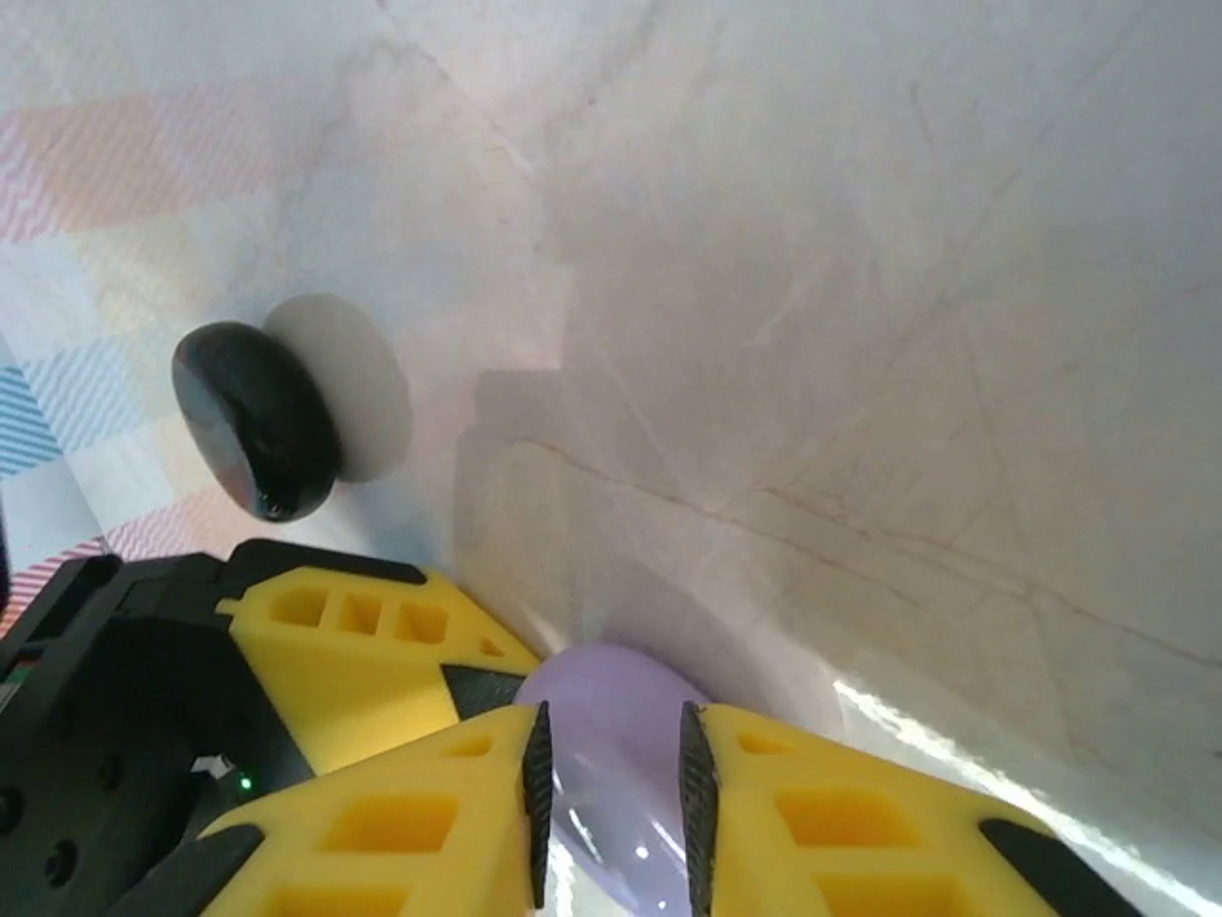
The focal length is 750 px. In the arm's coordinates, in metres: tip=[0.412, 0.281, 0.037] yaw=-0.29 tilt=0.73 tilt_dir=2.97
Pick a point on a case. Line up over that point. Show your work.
Case: at (611, 698)
Going straight down, the gripper lands at: (724, 639)
Error right in the image ~ -0.011 m
Error up in the image ~ -0.012 m
Image right, in the arm's axes = (cos(yaw), sin(yaw)) = (cos(-0.29), sin(-0.29)) = (0.958, -0.286)
Image up, in the arm's axes = (-sin(yaw), cos(yaw)) = (0.286, 0.958)
Move = error right * image right + error up * image up = -0.011 * (0.958, -0.286) + (-0.012) * (0.286, 0.958) = (-0.014, -0.008) m
Target = tip + move = (0.412, 0.281) + (-0.014, -0.008) = (0.398, 0.273) m
Distance to move = sqrt((-0.014)**2 + (-0.008)**2) = 0.016 m
Lined up before the move (within 0.02 m)? 0.016 < 0.02, so yes
